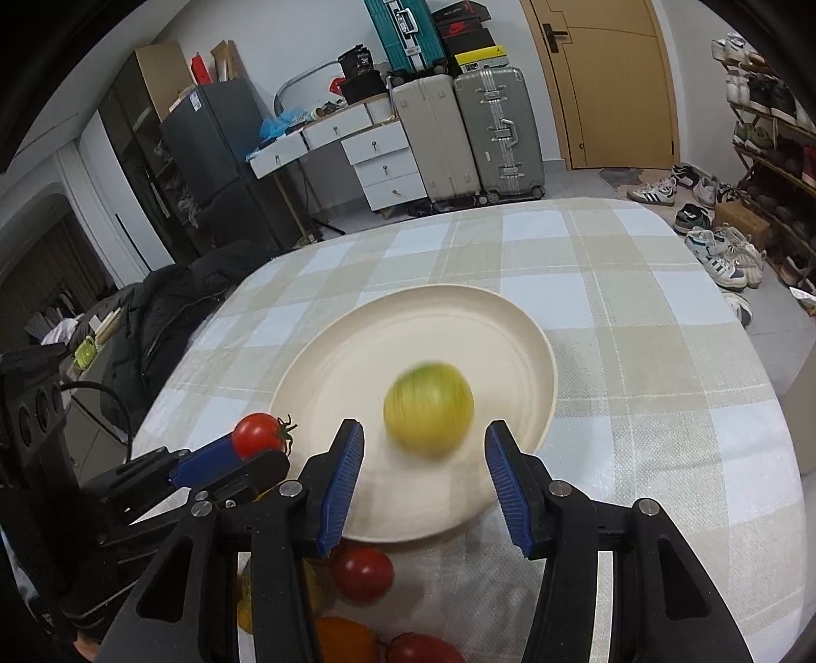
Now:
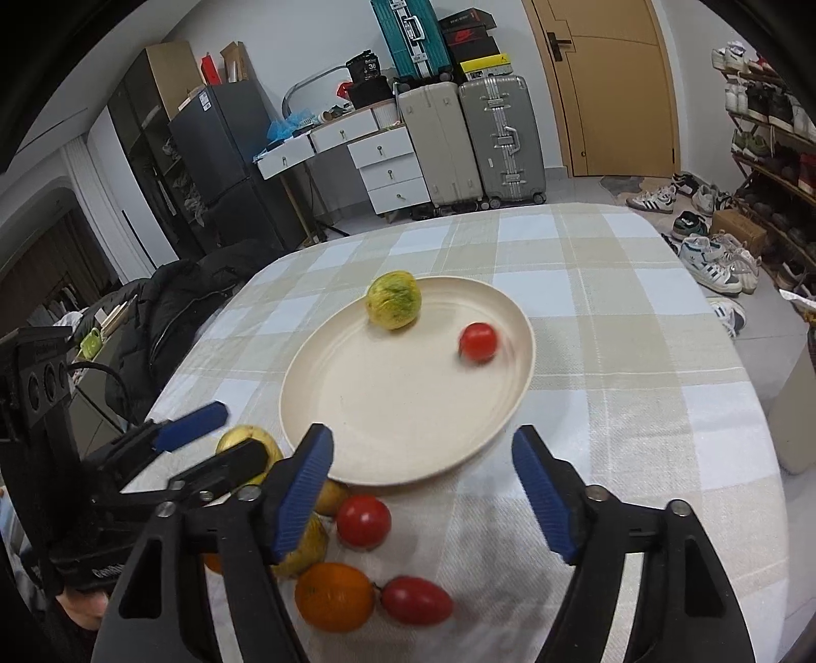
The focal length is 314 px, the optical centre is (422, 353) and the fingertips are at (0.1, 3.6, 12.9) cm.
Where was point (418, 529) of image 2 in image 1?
[425, 585]
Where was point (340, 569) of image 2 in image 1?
[341, 624]
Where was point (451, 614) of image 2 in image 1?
out of view
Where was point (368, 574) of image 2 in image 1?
[372, 630]
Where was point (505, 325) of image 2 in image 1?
[517, 340]
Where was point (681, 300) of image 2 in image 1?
[704, 307]
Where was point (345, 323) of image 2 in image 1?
[340, 336]
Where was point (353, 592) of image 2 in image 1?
[356, 649]
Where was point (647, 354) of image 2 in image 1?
[672, 371]
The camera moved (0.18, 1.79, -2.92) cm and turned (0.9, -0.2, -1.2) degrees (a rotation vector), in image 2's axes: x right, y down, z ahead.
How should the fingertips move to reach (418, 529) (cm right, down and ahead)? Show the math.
In image 1: (425, 585)
Lens distortion: too large to triangulate
Depth by eye ≈ 15.8 cm
Right of the camera ≈ -0.2 cm
Down from the camera ≈ 10.0 cm
Offset = (right, down, depth) − fingertips = (-0.2, 10.0, 15.8) − (0.1, 3.6, 12.9) = (-0.3, 6.4, 2.9) cm
Between the fingers? no
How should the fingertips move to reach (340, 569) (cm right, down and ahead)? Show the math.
In image 1: (341, 624)
Lens distortion: too large to triangulate
Depth by eye ≈ 12.4 cm
Right of the camera ≈ -4.1 cm
Down from the camera ≈ 10.7 cm
Offset = (right, down, depth) − fingertips = (-4.1, 10.7, 12.4) − (0.1, 3.6, 12.9) = (-4.2, 7.1, -0.5) cm
Between the fingers? no
